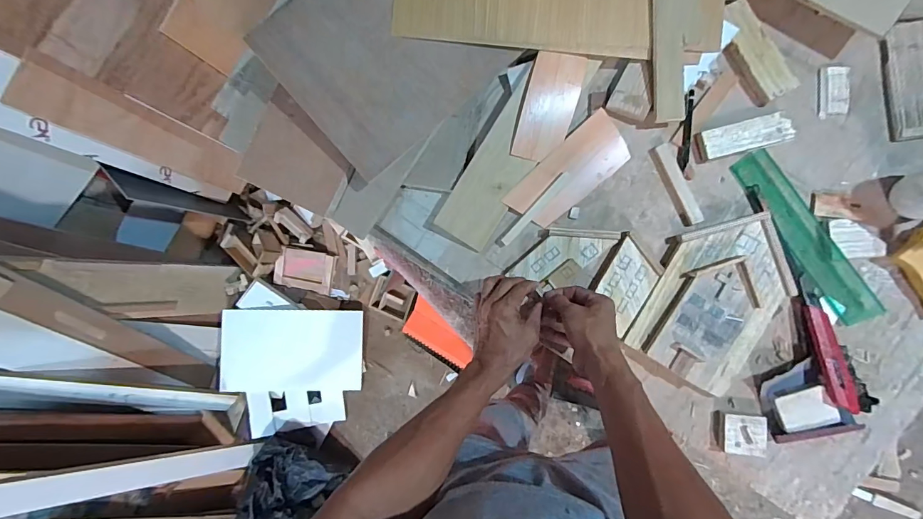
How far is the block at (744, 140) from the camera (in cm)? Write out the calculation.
Opposite edges: (694, 149), (792, 123)
Real span: about 13.9 cm
Span in pixels = sqrt((792 - 694)^2 + (149 - 123)^2) = 101 px
Focal length: about 420 px
Distance from the camera = focal length * real span / span in pixels = 420 * 13.9 / 101 = 57.8 cm
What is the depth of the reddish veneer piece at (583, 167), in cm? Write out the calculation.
Opposite edges: (516, 212), (614, 120)
Real span: about 19.8 cm
Span in pixels = sqrt((614 - 516)^2 + (212 - 120)^2) = 134 px
Distance from the camera = focal length * real span / span in pixels = 420 * 19.8 / 134 = 62.1 cm
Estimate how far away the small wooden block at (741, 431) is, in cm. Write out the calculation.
Opposite edges: (716, 434), (768, 434)
Real span: about 6.8 cm
Span in pixels = 768 - 716 = 52 px
Distance from the camera = focal length * real span / span in pixels = 420 * 6.8 / 52 = 54.9 cm
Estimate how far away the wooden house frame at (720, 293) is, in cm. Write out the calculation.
Opposite edges: (765, 212), (667, 368)
Real span: about 24.6 cm
Span in pixels = sqrt((765 - 667)^2 + (368 - 212)^2) = 184 px
Distance from the camera = focal length * real span / span in pixels = 420 * 24.6 / 184 = 56.2 cm
